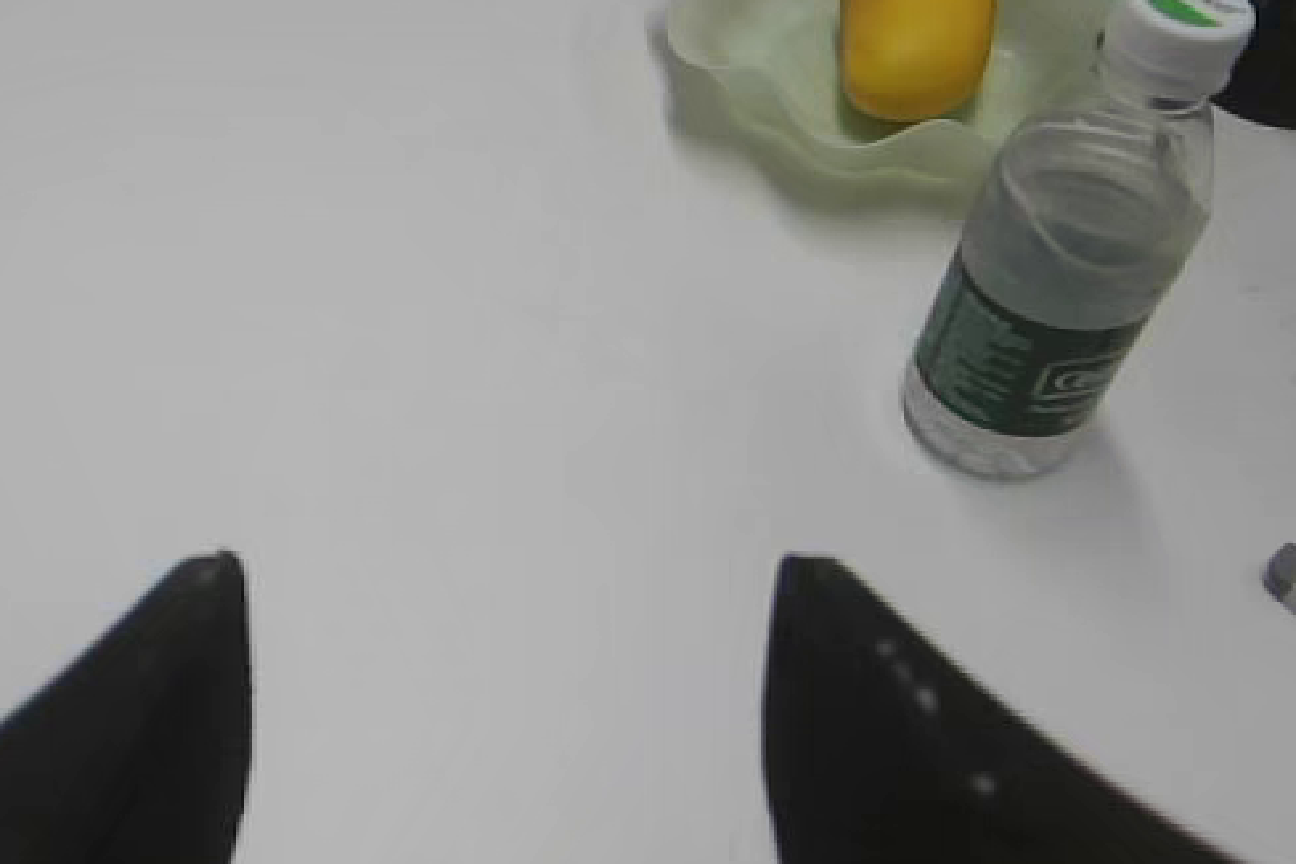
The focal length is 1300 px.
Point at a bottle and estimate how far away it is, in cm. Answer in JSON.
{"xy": [1090, 213], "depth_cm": 35.2}
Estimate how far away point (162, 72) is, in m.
0.560
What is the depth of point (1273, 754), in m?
0.368
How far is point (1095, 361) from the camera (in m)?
0.386
